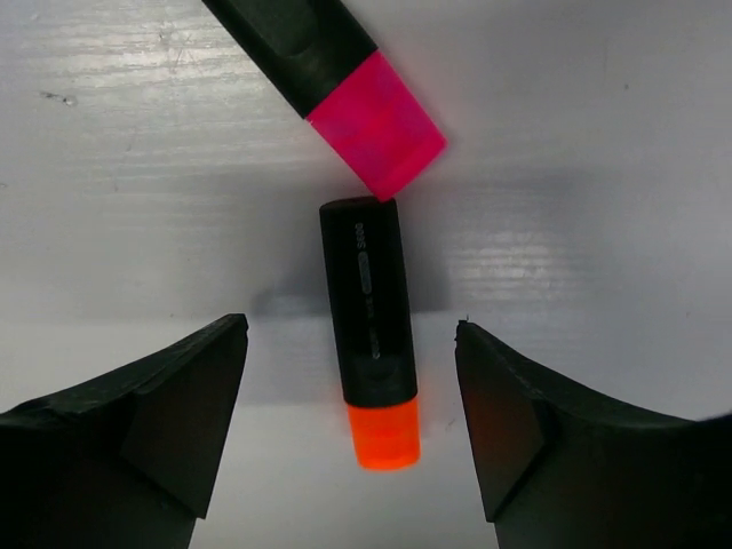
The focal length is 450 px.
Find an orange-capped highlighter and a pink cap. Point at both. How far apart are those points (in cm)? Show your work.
Orange-capped highlighter: at (361, 237), depth ~ 13.6 cm
Pink cap: at (370, 119), depth ~ 11.9 cm
Offset across the image ~ 3.0 cm
Depth offset = 13.6 - 11.9 = 1.7 cm
Total distance = sqrt(offset across the image**2 + depth offset**2) = sqrt(3.0**2 + 1.7**2) = 3.4 cm
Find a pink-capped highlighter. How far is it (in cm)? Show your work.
Position in the image: (309, 45)
Opposite edges: (291, 105), (370, 37)
Apparent size = sqrt((370 - 291)**2 + (105 - 37)**2) = 104 px
Physical size ~ 2.7 cm
Distance = focal length * physical size / apparent size = 450 * 2.7 / 104 = 11.7 cm
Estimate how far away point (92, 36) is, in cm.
12.1
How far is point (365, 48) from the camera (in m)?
0.11
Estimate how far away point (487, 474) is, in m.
0.11
